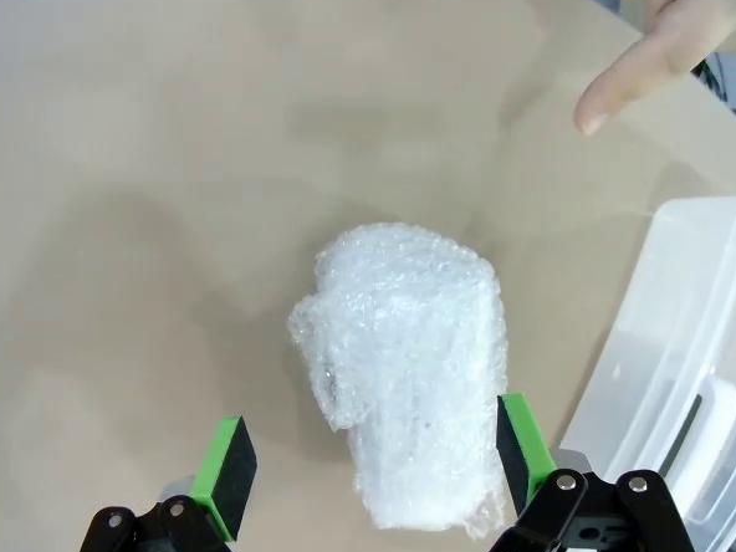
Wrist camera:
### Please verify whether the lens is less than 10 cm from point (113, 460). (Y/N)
N

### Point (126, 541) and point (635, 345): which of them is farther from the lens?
point (635, 345)

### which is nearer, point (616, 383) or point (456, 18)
point (456, 18)

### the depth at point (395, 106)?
about 22.7 cm

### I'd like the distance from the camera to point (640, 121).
about 25.6 cm

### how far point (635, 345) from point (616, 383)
about 2.8 cm

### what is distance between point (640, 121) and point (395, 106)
about 17.3 cm

